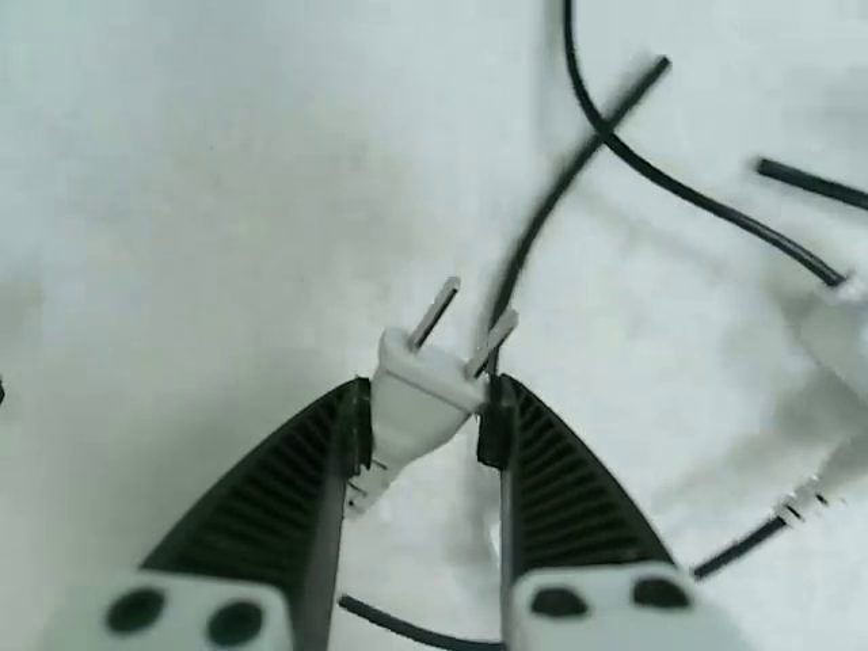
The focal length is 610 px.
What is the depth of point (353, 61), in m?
0.17
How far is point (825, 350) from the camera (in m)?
0.16
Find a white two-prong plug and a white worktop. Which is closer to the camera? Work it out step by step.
White two-prong plug: pixel (411, 383), depth ≈ 12.4 cm
White worktop: pixel (205, 163), depth ≈ 17.8 cm
Comparison: 12.4 < 17.8
Answer: white two-prong plug
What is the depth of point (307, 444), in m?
0.11
